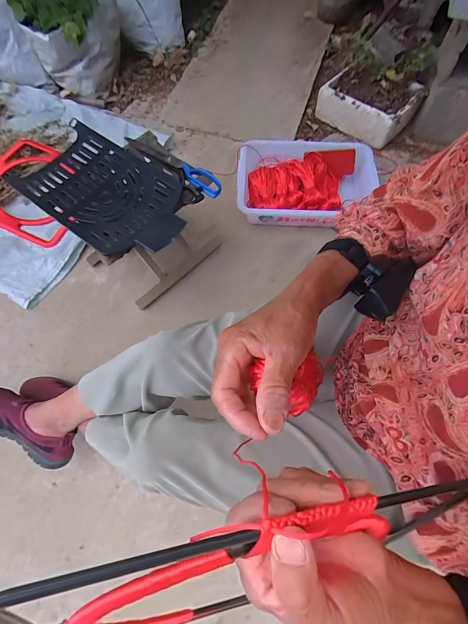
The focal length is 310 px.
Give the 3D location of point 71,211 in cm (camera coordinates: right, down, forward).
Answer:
(-35.9, -22.3, 68.7)

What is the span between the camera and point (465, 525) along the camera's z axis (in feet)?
0.87

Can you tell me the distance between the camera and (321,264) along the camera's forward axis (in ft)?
0.98

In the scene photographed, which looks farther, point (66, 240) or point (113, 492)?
point (66, 240)

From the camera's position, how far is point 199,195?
2.218 ft

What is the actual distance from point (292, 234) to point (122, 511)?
0.86 m

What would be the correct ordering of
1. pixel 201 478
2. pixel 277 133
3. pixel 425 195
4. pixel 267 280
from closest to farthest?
pixel 425 195 → pixel 201 478 → pixel 267 280 → pixel 277 133

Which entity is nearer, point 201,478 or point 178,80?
point 201,478

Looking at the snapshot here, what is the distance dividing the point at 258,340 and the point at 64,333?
790 mm

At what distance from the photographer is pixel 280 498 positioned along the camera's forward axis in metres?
0.19

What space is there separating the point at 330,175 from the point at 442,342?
87.7cm

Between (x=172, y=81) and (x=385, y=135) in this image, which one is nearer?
(x=385, y=135)

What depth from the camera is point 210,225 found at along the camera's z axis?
973 mm

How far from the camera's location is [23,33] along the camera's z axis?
1198 millimetres

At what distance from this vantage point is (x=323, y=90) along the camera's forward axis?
42.49 inches

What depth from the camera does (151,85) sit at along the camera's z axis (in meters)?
1.28

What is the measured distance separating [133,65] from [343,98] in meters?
0.92

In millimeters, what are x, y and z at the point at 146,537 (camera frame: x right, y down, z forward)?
(-187, 480, 662)

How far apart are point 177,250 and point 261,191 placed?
0.32 m

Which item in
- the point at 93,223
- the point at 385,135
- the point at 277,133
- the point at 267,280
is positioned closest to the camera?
the point at 93,223

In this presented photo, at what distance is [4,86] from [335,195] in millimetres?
1496

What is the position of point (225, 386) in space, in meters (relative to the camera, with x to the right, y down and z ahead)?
(-0.006, 0.055, 0.230)

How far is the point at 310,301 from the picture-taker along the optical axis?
26.1cm
